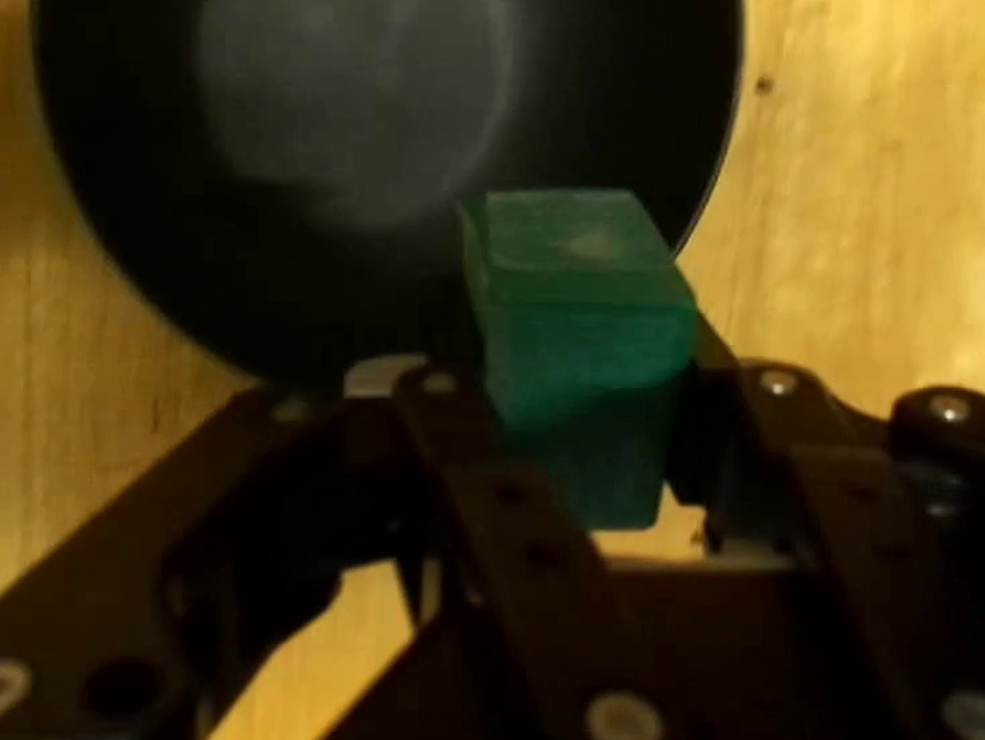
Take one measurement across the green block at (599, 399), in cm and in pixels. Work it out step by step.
Real size: about 5.7 cm
Edge pixels: (566, 190), (620, 529)
Apparent size = sqrt((620 - 566)^2 + (529 - 190)^2) = 343 px
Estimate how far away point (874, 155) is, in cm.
34.0
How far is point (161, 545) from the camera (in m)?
0.095
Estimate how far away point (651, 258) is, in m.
0.150
